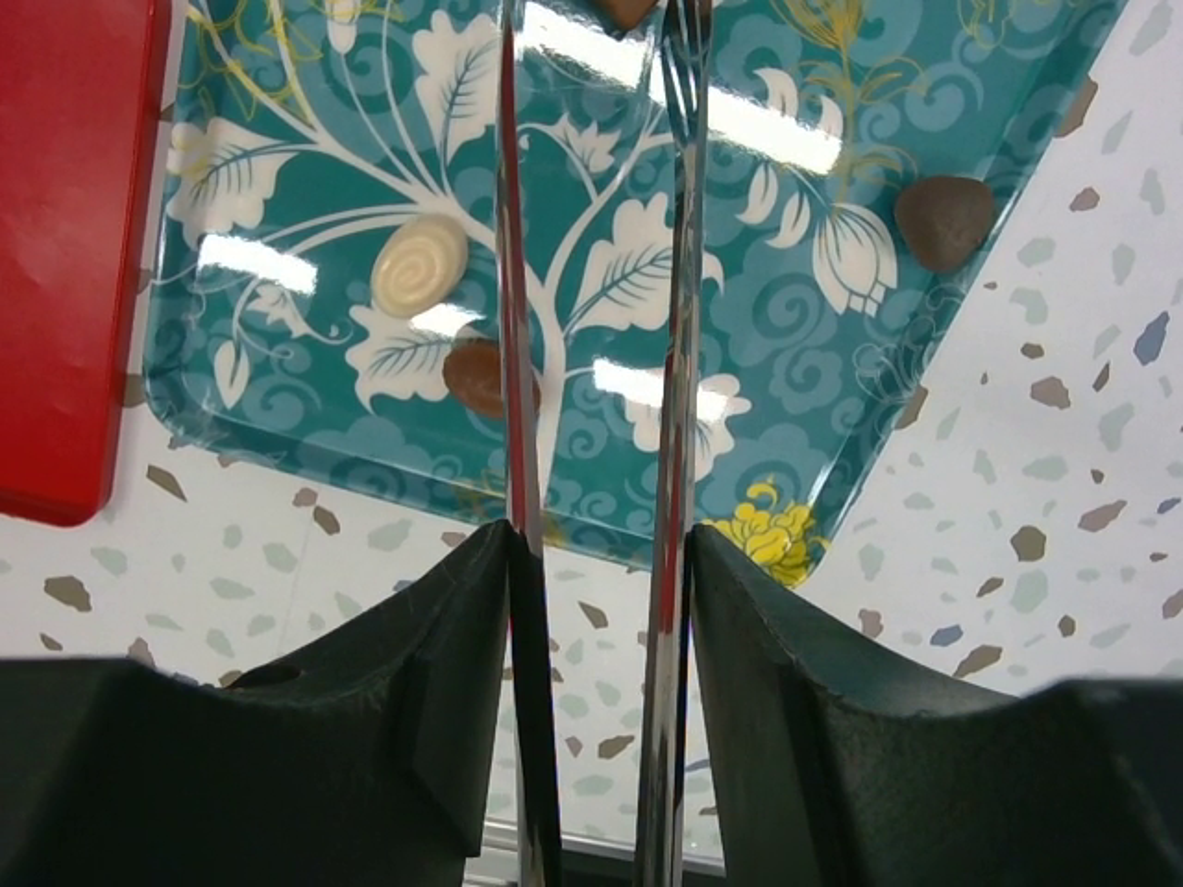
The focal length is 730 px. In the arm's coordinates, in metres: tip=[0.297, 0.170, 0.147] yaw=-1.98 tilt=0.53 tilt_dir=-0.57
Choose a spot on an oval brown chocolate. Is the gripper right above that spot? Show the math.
Oval brown chocolate: at (474, 361)
Spot straight below the gripper: (571, 378)
Error right in the image ≈ -0.034 m
Error up in the image ≈ 0.013 m
Image right, in the arm's axes = (cos(yaw), sin(yaw)) = (cos(-1.98), sin(-1.98)) = (-0.398, -0.917)
Image up, in the arm's axes = (-sin(yaw), cos(yaw)) = (0.917, -0.398)
Move = error right × image right + error up × image up = -0.034 × (-0.398, -0.917) + 0.013 × (0.917, -0.398) = (0.025, 0.026) m
New position = tip + move = (0.297, 0.170) + (0.025, 0.026) = (0.322, 0.196) m
Distance to move = √(0.025² + 0.026²) = 0.036 m
Lined up (within 0.02 m)? 0.036 ≥ 0.02, so no
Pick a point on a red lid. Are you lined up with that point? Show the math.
Red lid: at (80, 63)
Spot straight below the gripper: (571, 378)
Error right in the image ≈ -0.149 m
Error up in the image ≈ 0.105 m
Image right, in the arm's axes = (cos(yaw), sin(yaw)) = (cos(-1.98), sin(-1.98)) = (-0.398, -0.917)
Image up, in the arm's axes = (-sin(yaw), cos(yaw)) = (0.917, -0.398)
Move = error right × image right + error up × image up = -0.149 × (-0.398, -0.917) + 0.105 × (0.917, -0.398) = (0.156, 0.095) m
New position = tip + move = (0.297, 0.170) + (0.156, 0.095) = (0.453, 0.265) m
Distance to move = √(0.156² + 0.095²) = 0.183 m
Lined up (within 0.02 m)? 0.183 ≥ 0.02, so no
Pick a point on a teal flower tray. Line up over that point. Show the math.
Teal flower tray: at (335, 121)
Spot straight below the gripper: (571, 378)
Error right in the image ≈ -0.074 m
Error up in the image ≈ 0.089 m
Image right, in the arm's axes = (cos(yaw), sin(yaw)) = (cos(-1.98), sin(-1.98)) = (-0.398, -0.917)
Image up, in the arm's axes = (-sin(yaw), cos(yaw)) = (0.917, -0.398)
Move = error right × image right + error up × image up = -0.074 × (-0.398, -0.917) + 0.089 × (0.917, -0.398) = (0.111, 0.032) m
New position = tip + move = (0.297, 0.170) + (0.111, 0.032) = (0.408, 0.202) m
Distance to move = √(0.111² + 0.032²) = 0.116 m
Lined up to begin with (within 0.02 m)? 0.116 ≥ 0.02, so no
